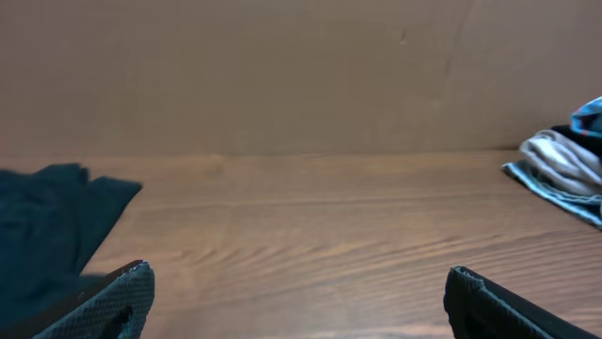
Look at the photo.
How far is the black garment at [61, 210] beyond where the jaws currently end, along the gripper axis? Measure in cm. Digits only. 26.8
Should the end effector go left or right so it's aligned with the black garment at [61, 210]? left
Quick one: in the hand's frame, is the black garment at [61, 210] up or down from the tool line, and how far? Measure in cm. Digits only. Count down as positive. 15.4
